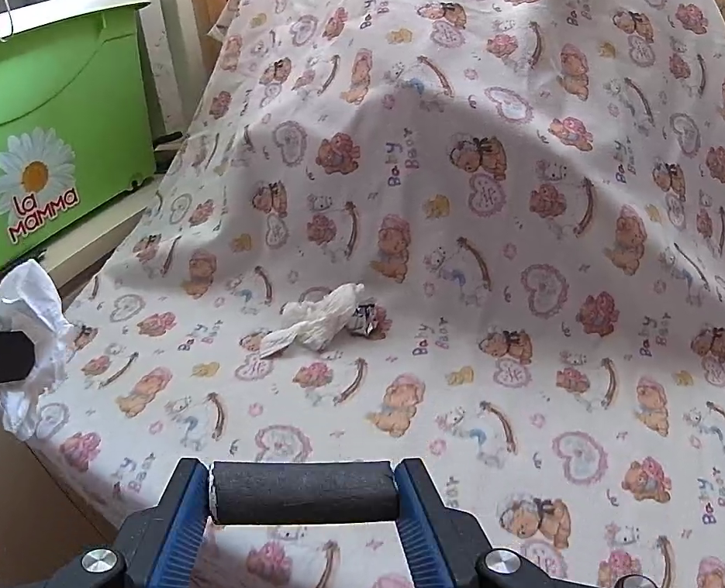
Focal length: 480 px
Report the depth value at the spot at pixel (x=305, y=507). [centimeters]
10.7 cm

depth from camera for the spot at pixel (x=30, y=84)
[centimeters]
37.0 cm

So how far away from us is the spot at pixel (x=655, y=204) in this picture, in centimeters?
28.9 cm

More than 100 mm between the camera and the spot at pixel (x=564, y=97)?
yep

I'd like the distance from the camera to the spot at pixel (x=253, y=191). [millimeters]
371 mm

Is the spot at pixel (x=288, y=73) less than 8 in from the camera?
nope

